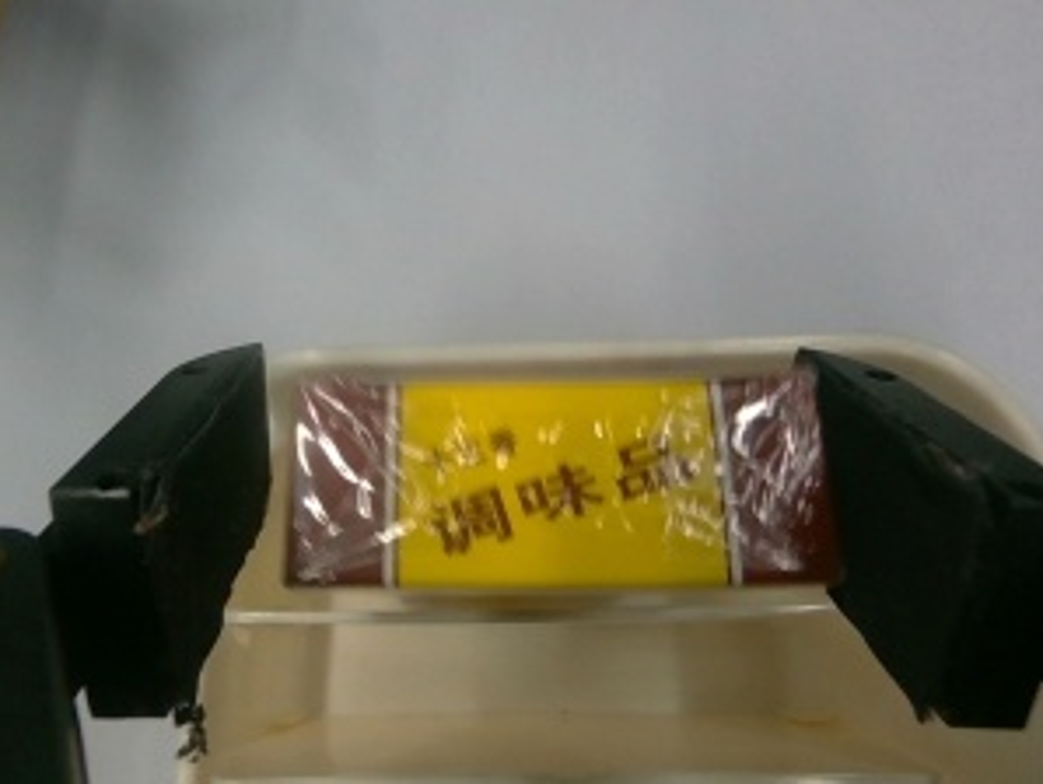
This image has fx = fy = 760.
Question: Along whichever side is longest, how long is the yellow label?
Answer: 1.4in.

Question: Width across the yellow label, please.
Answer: 0.8in.

